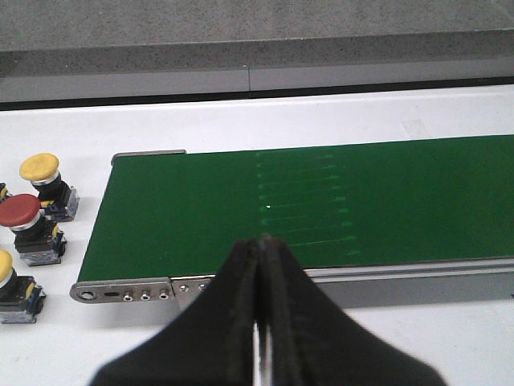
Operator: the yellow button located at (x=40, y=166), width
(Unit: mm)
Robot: 36 millimeters
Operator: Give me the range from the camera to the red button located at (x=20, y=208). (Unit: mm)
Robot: 368 millimeters
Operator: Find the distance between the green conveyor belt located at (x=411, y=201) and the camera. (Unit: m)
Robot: 0.367 meters
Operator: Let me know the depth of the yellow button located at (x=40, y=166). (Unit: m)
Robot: 0.407 meters
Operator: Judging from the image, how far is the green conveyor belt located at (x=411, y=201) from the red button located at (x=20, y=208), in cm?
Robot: 36.2 centimeters
